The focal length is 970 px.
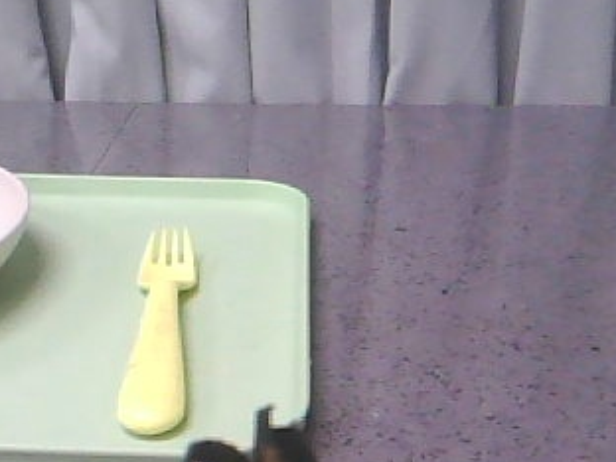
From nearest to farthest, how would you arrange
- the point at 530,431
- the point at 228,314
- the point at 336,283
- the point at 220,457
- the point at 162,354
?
the point at 220,457
the point at 530,431
the point at 162,354
the point at 228,314
the point at 336,283

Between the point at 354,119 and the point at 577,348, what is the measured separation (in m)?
0.362

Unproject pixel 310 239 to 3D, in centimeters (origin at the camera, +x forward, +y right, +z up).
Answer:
(48.2, 0.1, -0.4)

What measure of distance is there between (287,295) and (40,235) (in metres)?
0.140

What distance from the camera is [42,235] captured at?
47.4 cm

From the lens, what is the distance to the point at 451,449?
31.4 cm

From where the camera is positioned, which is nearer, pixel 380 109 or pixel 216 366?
pixel 216 366

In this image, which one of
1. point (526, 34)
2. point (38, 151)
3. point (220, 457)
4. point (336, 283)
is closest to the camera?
point (220, 457)

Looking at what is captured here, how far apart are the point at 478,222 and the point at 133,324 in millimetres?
207

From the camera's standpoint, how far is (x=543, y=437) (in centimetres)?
32.2

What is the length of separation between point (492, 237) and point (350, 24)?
0.973ft

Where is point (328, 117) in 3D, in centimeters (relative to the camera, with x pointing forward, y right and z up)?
(71.2, 1.5, 8.3)

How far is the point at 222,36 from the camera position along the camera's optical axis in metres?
0.740

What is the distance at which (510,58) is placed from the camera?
0.756 metres

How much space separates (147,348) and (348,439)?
8.5 centimetres

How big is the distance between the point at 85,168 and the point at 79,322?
22.3cm

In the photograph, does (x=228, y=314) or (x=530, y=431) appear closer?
(x=530, y=431)

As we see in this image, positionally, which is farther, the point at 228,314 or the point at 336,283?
the point at 336,283

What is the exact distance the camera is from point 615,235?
0.497m

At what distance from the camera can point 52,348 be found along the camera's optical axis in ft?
1.195

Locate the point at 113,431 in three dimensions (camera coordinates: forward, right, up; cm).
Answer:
(31.1, -6.3, -6.5)

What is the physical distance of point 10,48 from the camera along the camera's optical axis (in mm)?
747

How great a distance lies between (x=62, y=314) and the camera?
15.43 inches
